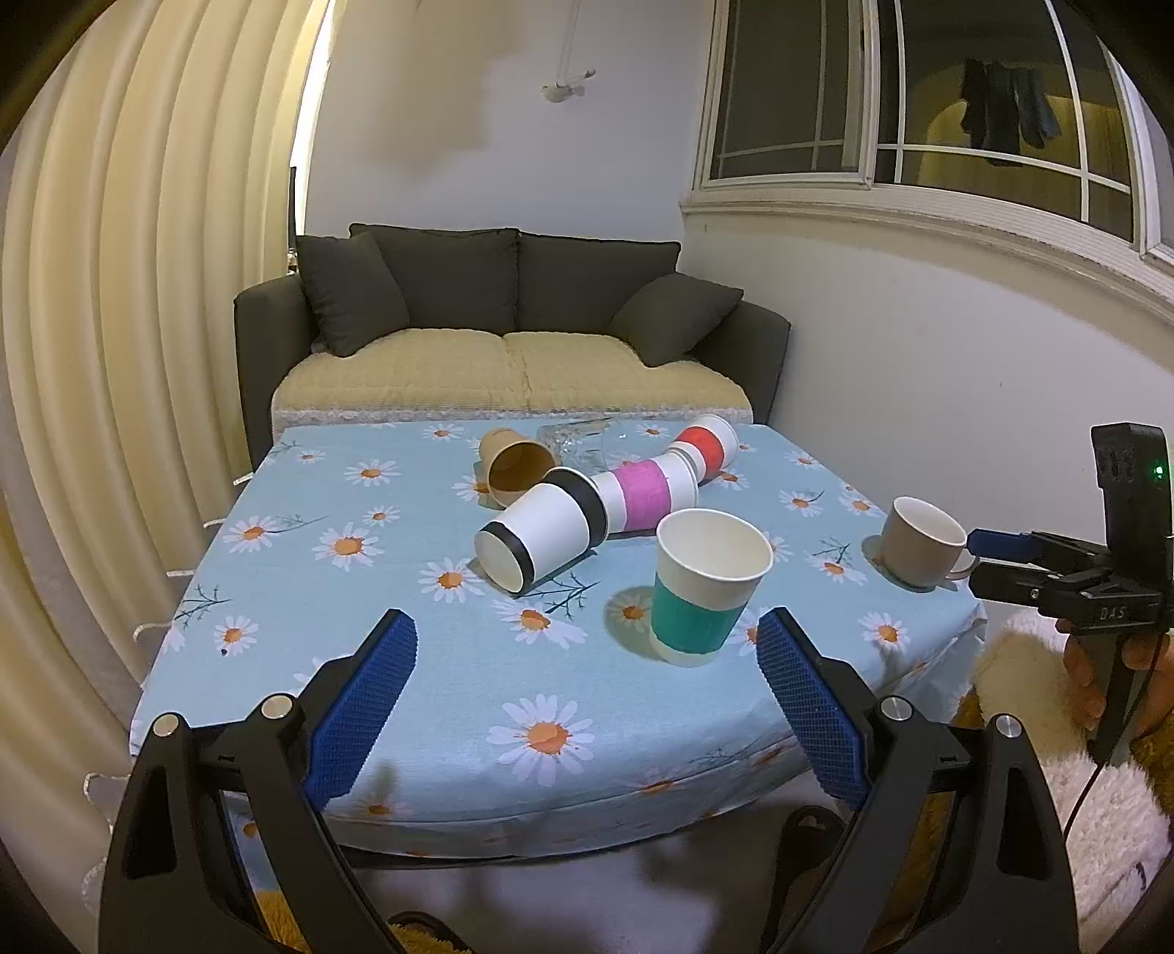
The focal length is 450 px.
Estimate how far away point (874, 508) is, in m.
0.544
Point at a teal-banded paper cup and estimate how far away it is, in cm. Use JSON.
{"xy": [704, 587], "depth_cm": 24.6}
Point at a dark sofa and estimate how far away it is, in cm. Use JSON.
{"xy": [513, 323], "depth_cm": 135.5}
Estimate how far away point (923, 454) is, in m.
0.719
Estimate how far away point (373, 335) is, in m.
1.003
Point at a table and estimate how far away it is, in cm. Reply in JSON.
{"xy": [352, 587], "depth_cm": 31.1}
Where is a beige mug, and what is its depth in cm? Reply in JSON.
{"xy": [920, 541], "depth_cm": 36.4}
